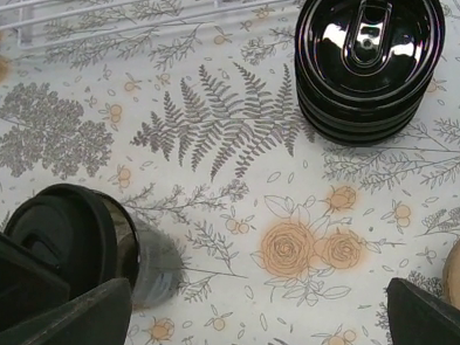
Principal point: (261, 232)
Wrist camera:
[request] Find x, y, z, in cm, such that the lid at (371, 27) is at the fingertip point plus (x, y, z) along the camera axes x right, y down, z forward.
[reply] (7.2, -15.0, 14.2)
